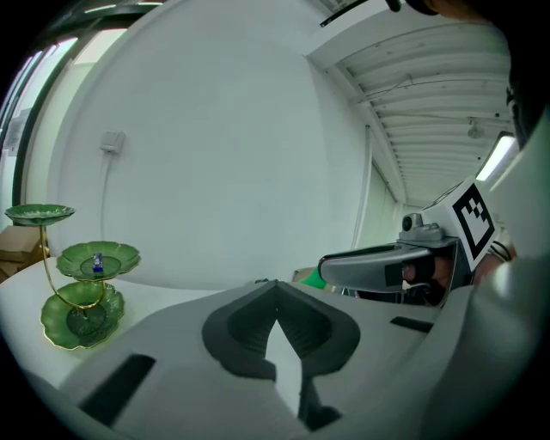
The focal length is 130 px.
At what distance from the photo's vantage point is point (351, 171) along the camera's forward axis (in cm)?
112.5

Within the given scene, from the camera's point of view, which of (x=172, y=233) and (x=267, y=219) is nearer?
(x=172, y=233)

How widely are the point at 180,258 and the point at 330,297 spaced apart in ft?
2.02

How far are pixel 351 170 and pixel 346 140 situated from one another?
0.962 feet

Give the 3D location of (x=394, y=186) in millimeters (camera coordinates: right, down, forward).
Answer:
(3019, -785, 2542)

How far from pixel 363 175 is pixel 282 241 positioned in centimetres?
128.1

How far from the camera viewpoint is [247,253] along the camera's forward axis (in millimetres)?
651

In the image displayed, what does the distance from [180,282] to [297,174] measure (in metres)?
0.84

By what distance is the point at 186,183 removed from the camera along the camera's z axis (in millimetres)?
458

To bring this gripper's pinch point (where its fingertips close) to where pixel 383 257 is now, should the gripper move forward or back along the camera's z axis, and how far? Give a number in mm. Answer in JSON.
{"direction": "back", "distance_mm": 24}

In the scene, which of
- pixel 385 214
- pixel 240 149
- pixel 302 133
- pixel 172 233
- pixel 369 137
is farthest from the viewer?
pixel 385 214

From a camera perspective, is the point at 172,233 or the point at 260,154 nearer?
the point at 172,233

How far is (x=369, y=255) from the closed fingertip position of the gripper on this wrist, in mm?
81

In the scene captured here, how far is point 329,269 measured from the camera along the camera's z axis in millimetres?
115

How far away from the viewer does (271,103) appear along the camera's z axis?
58.6 centimetres

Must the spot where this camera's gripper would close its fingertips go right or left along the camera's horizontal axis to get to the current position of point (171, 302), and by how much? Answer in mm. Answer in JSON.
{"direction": "left", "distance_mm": 335}

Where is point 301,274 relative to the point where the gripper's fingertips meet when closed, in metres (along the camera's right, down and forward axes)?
(0.188, 0.362, 0.783)

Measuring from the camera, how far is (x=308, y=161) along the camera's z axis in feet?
2.57

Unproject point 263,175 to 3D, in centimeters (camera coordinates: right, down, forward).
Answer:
(-5.5, -21.4, 63.6)

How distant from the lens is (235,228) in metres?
0.60

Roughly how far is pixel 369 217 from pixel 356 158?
129.2cm

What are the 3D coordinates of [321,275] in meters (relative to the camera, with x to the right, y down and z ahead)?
(0.048, 0.059, 0.121)

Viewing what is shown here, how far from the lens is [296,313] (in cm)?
7.3

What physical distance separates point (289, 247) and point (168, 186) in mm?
710

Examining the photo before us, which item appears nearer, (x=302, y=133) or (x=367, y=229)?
(x=302, y=133)

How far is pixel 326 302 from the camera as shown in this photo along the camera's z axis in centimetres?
6.1

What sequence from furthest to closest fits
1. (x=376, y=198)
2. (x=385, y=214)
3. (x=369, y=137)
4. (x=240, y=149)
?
(x=385, y=214)
(x=376, y=198)
(x=369, y=137)
(x=240, y=149)
